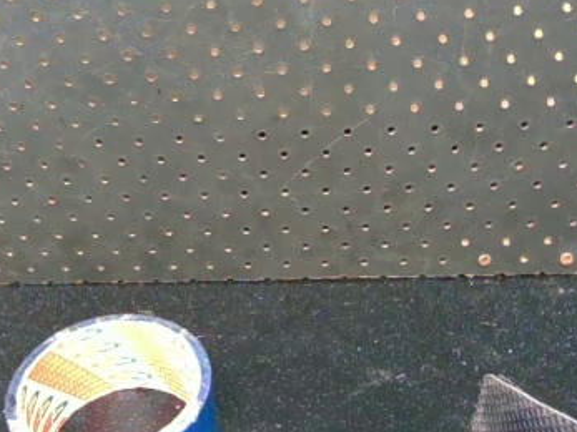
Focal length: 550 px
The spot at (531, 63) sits 31.8 centimetres from the camera.
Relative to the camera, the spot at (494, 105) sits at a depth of 32.8 centimetres.
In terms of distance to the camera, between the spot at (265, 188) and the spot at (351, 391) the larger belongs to the spot at (265, 188).
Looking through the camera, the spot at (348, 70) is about 31.6 centimetres away.
